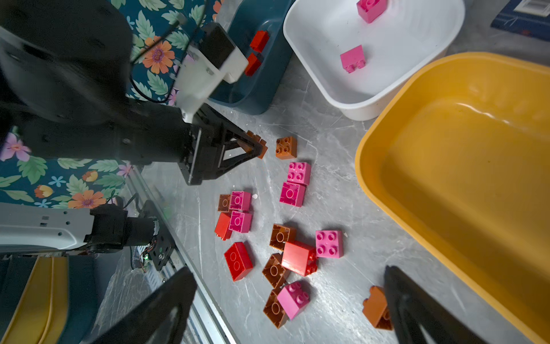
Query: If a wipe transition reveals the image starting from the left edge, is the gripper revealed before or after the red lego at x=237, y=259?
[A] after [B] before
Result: A
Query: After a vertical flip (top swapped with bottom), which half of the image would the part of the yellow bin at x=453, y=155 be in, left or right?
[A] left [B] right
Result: B
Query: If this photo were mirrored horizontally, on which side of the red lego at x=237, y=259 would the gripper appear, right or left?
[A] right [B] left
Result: B
